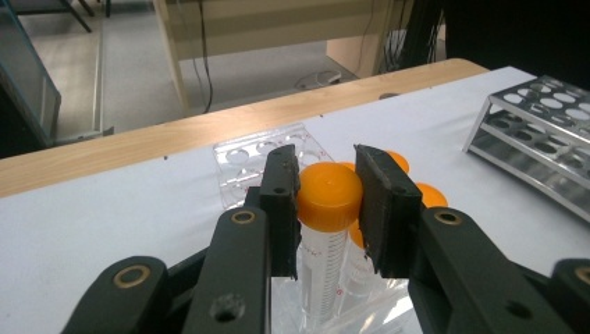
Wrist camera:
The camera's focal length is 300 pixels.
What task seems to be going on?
A gripper is grasping a capped tube by its lid, seemingly to pick it up or place it in a rack.
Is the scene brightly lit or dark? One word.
Bright
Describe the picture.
A black two-fingered gripper holds an orange-capped clear tube above a white tabletop, with more orange caps behind it, a clear rack, and a metal rack to the right.
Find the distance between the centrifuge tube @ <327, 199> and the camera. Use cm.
9.7 cm
